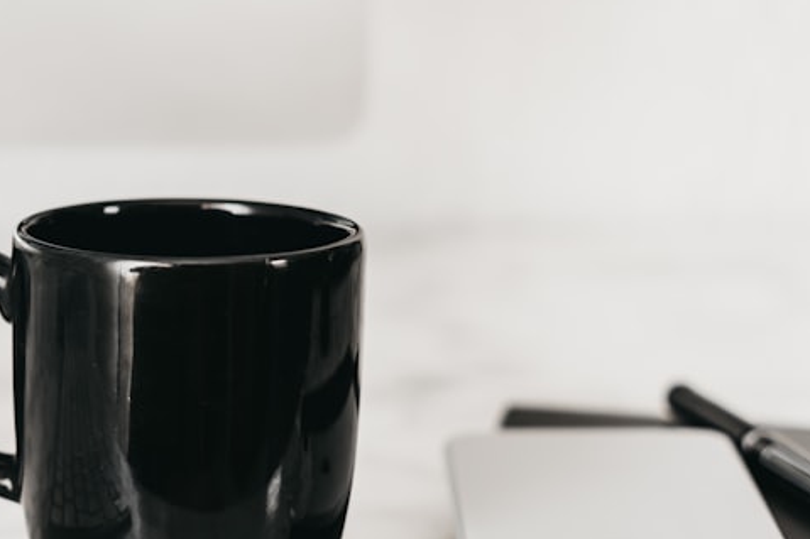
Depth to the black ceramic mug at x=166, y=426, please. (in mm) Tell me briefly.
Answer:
543 mm.
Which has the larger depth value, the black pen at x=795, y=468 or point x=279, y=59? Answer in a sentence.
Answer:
The farther one is point x=279, y=59.
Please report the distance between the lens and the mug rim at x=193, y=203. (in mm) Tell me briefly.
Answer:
Looks like 600 mm.
